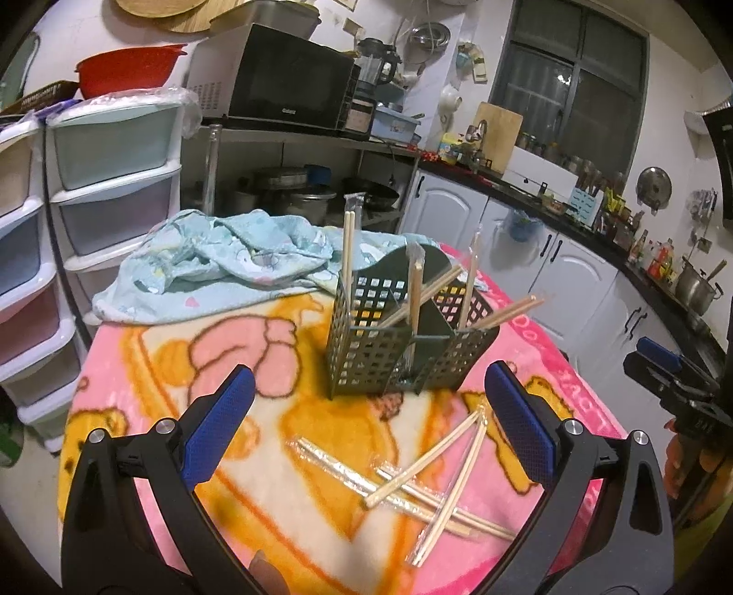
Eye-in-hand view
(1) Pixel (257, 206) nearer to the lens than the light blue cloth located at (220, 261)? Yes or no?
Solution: No.
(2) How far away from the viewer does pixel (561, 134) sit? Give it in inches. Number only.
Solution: 55.0
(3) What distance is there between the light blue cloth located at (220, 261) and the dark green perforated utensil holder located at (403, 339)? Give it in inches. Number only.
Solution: 11.7
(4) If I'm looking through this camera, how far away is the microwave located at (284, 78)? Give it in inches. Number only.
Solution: 21.8
